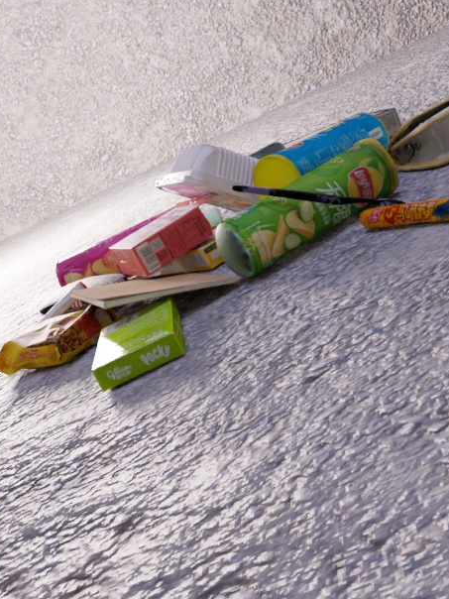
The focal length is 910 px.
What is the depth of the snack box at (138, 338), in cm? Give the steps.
Opposite edges: (92, 366), (181, 324)
Real span across the view: about 9.8 cm
Apparent span = sqrt((181 - 92)^2 + (366 - 324)^2) = 98 px
Distance = focal length * real span / apparent span = 910 * 9.8 / 98 = 91.0 cm
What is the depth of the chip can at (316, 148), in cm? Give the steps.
Opposite edges: (252, 179), (397, 119)
Real span across the view: about 19.7 cm
Apparent span = sqrt((397 - 252)^2 + (179 - 119)^2) = 157 px
Distance = focal length * real span / apparent span = 910 * 19.7 / 157 = 114.2 cm
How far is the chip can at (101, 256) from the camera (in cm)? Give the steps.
Opposite edges: (56, 267), (169, 210)
Real span across the view: about 18.5 cm
Apparent span = sqrt((169 - 56)^2 + (267 - 210)^2) = 127 px
Distance = focal length * real span / apparent span = 910 * 18.5 / 127 = 132.6 cm
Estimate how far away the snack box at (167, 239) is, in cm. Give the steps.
Opposite edges: (118, 269), (204, 215)
Real span across the view: about 13.0 cm
Apparent span = sqrt((204 - 118)^2 + (269 - 215)^2) = 102 px
Distance = focal length * real span / apparent span = 910 * 13.0 / 102 = 116.0 cm
